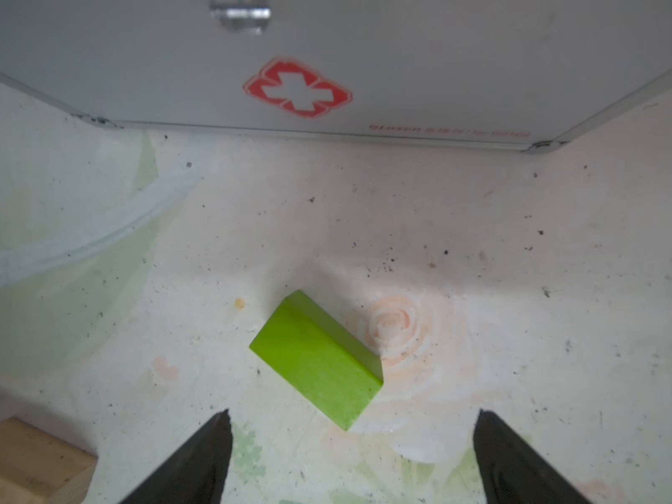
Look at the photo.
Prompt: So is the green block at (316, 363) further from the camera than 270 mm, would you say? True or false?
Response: False

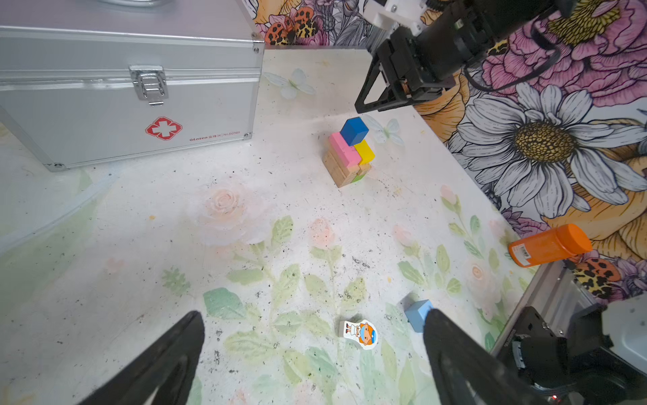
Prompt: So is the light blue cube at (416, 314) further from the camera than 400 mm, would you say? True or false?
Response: False

